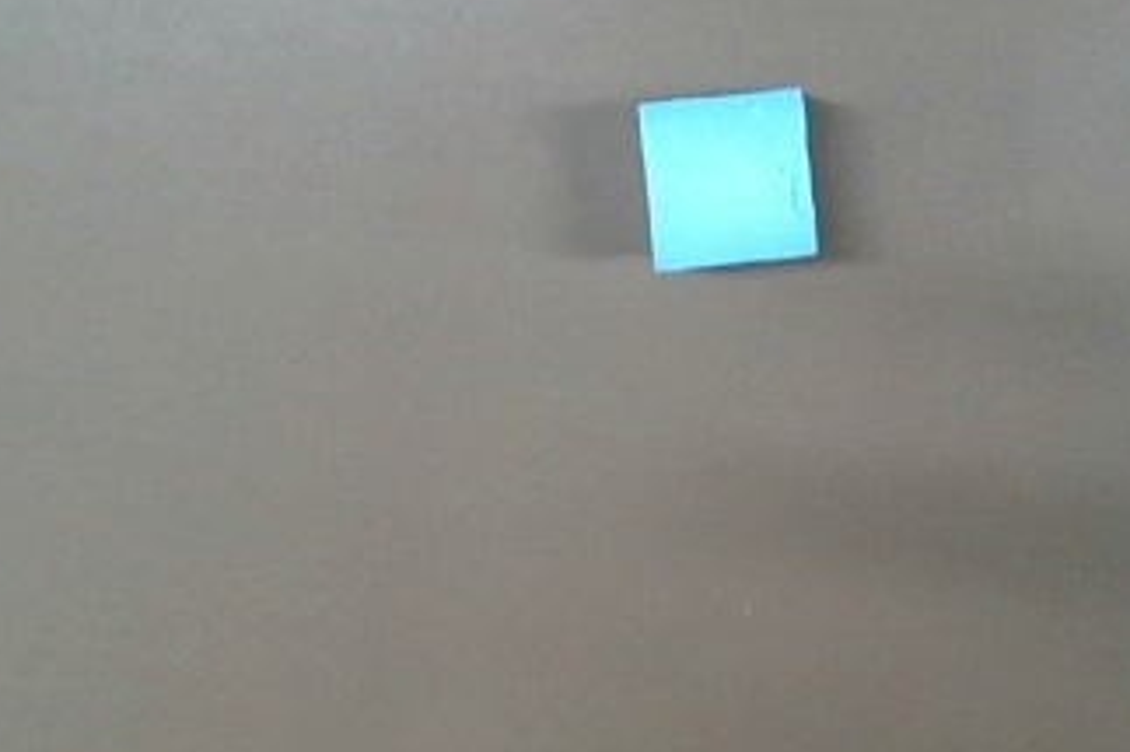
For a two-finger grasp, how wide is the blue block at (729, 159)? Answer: Around 5.7 centimeters, I'd say.
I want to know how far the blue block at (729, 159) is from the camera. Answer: Roughly 48.2 centimeters from the viewpoint.
